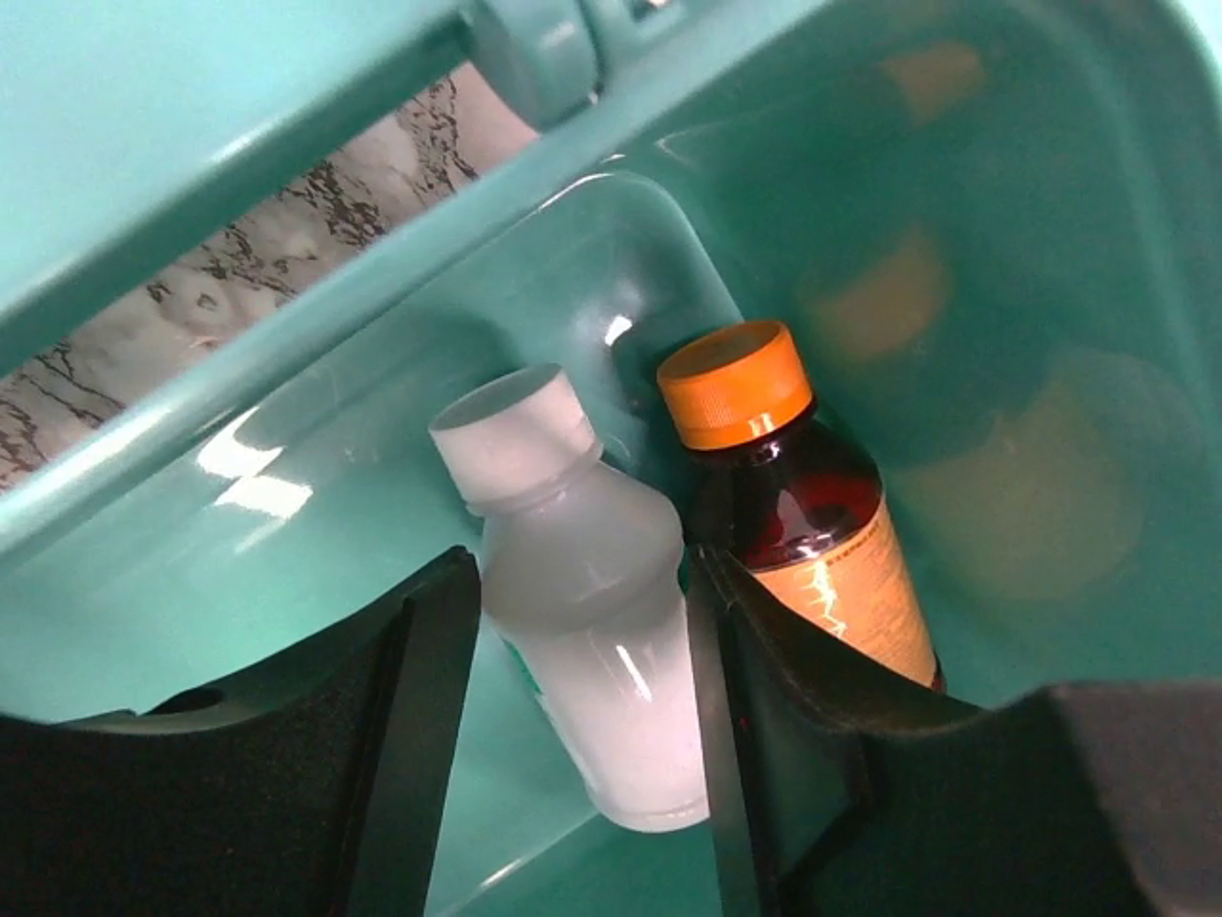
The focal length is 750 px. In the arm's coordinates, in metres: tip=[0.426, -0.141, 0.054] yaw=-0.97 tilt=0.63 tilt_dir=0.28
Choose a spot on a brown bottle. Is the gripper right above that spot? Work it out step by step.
Brown bottle: pixel (812, 526)
Where the gripper would land: (581, 561)
Error right in the image: about 0.043 m
Error up in the image: about 0.008 m
Image right, in the arm's axes = (cos(yaw), sin(yaw)) = (cos(-0.97), sin(-0.97)) = (0.565, -0.825)
Image up, in the arm's axes = (-sin(yaw), cos(yaw)) = (0.825, 0.565)
Move = error right * image right + error up * image up = 0.043 * (0.565, -0.825) + 0.008 * (0.825, 0.565) = (0.031, -0.031) m
Goal = tip + move = (0.426, -0.141) + (0.031, -0.031) = (0.457, -0.172) m
Length of the move = sqrt(0.031^2 + (-0.031)^2) = 0.044 m
Lined up (within 0.02 m)? 0.044 >= 0.02, so no
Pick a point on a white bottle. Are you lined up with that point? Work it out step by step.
White bottle: pixel (573, 650)
Where the gripper would land: (581, 561)
Error right in the image: about -0.004 m
Error up in the image: about -0.013 m
Image right, in the arm's axes = (cos(yaw), sin(yaw)) = (cos(-0.97), sin(-0.97)) = (0.565, -0.825)
Image up, in the arm's axes = (-sin(yaw), cos(yaw)) = (0.825, 0.565)
Move = error right * image right + error up * image up = -0.004 * (0.565, -0.825) + (-0.013) * (0.825, 0.565) = (-0.013, -0.004) m
Goal = tip + move = (0.426, -0.141) + (-0.013, -0.004) = (0.413, -0.145) m
Length of the move = sqrt((-0.013)^2 + (-0.004)^2) = 0.014 m
Lined up (within 0.02 m)? 0.014 < 0.02, so yes
